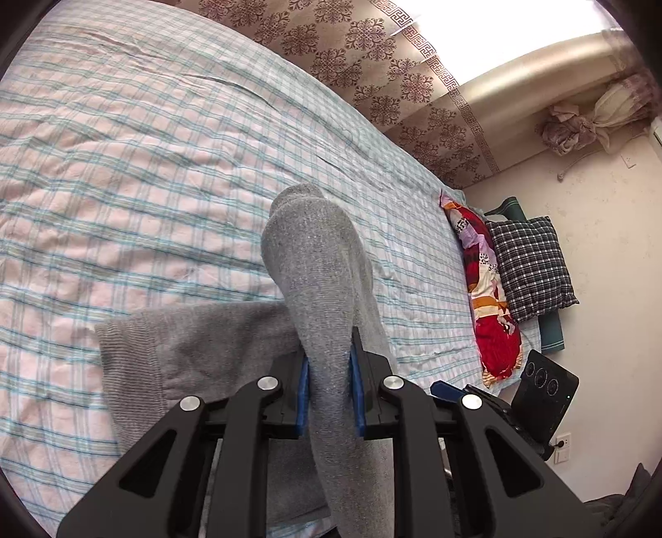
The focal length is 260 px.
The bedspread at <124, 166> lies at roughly 6.7 in from the camera.
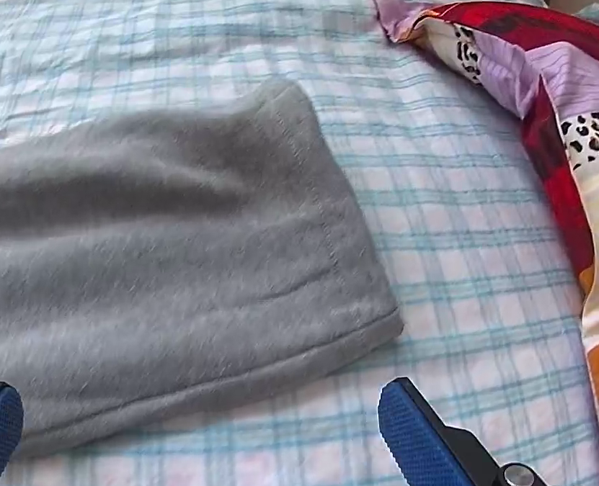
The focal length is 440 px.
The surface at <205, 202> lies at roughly 9.5 in from the camera.
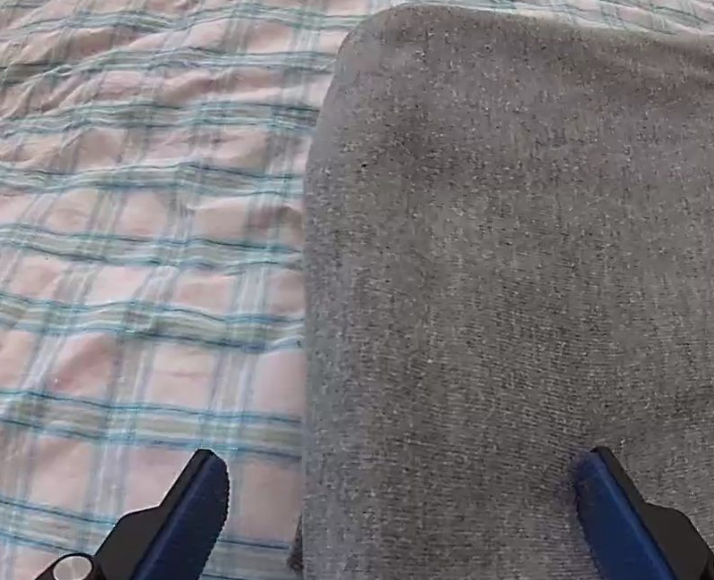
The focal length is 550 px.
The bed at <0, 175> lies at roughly 8.0 in from the camera.
